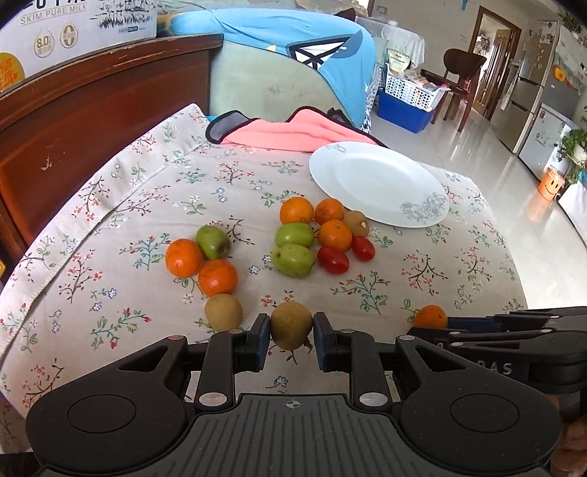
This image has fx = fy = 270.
How wide must the gripper open to fit around the green fruit at (x=292, y=259)? That'd be about 35 mm.
Out of the white plate and the kiwi at (x=290, y=318), which is closer in? The kiwi is closer.
What depth does the camera see the flowered bedspread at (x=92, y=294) at? That's 192 mm.
In three-dimensional space, how far apart are the flowered bedspread at (x=92, y=294) and the green fruit at (x=292, y=259)? That's roughly 182 mm.
